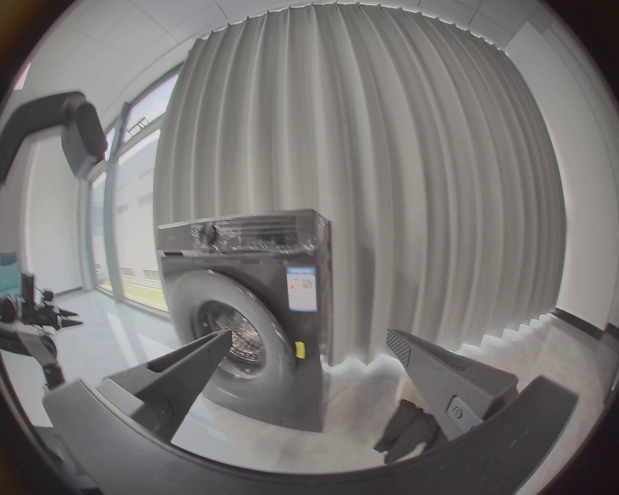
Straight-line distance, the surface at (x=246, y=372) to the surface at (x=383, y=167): 104.1cm.
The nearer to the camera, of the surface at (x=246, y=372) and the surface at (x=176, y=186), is the surface at (x=246, y=372).
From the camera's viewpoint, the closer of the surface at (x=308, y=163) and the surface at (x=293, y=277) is the surface at (x=293, y=277).
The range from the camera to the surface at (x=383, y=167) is 73.5cm.
